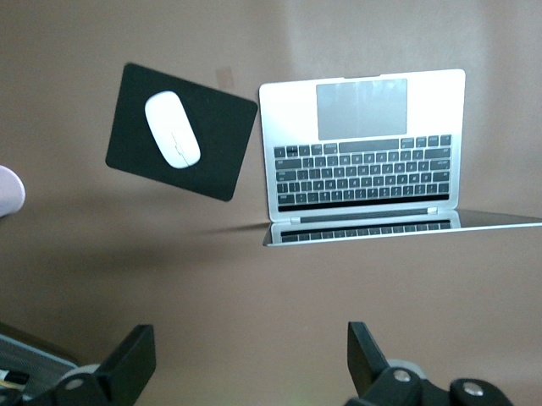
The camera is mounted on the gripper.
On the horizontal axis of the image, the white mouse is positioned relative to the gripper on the left.
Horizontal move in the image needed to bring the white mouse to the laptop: right.
